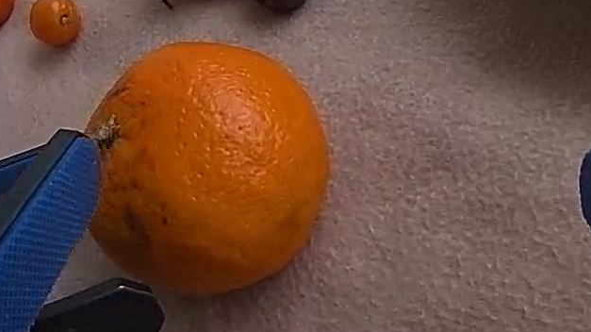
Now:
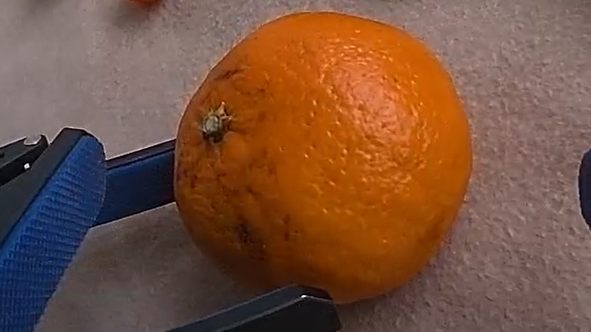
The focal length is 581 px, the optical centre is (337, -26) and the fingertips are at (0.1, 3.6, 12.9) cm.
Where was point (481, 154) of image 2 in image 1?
[342, 162]
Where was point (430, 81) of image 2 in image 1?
[284, 94]
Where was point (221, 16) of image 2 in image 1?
[123, 55]
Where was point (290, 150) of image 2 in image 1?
[164, 148]
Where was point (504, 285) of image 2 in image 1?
[368, 275]
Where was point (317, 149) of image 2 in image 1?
[186, 147]
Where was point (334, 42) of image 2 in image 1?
[202, 63]
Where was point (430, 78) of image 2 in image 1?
[284, 92]
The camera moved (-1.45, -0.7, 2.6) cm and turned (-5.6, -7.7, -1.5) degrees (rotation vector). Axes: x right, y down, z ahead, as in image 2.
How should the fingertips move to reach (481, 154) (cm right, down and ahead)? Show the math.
Same point in image 1: (342, 162)
Lens distortion: too large to triangulate
Depth ≈ 14.3 cm
Right of the camera ≈ 3.8 cm
Down from the camera ≈ 4.7 cm
From the fingertips = (right, down, depth) − fingertips = (3.8, 4.7, 14.3) − (0.1, 3.6, 12.9) = (3.7, 1.1, 1.4) cm
Between the fingers? maybe
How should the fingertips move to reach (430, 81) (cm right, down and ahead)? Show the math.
Same point in image 1: (284, 94)
Lens distortion: small
Without the rotation = (284, 94) rotated by (5.6, 7.7, 1.5) degrees = (360, 35)
Shift in x = 360 − 430 = -70 px
Pixels from centre = 360 − 337 = 23 px
Depth = (focal length × move right − pixels from centre × move ahead) ÷ shift = (581 × (-1.45) − 23 × 2.6) ÷ (-70) = (-842.45 − 59.8) ÷ (-70) = -902.25 ÷ (-70) = 12.9 cm
Right of the camera = (x − centre x) × depth ÷ focal length = (430 − 337) × 12.9 ÷ 581 = 2.1 cm
Down from the camera = (y − centre y) × depth ÷ focal length = (81 − (-26)) × 12.9 ÷ 581 = 2.4 cm
From the fingertips = (right, down, depth) − fingertips = (2.1, 2.4, 12.9) − (0.1, 3.6, 12.9) = (2.0, -1.2, 0.0) cm
Between the fingers? maybe
